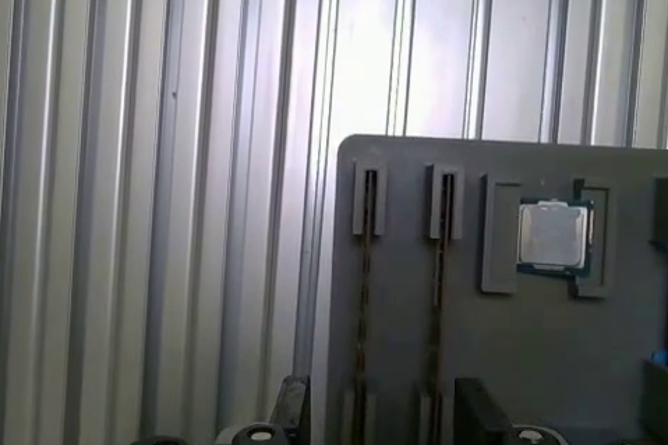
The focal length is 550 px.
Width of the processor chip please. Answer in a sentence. From the image, the width of the processor chip is estimated at 3.3cm.
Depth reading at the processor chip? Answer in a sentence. The processor chip sits 26.5cm from the camera.
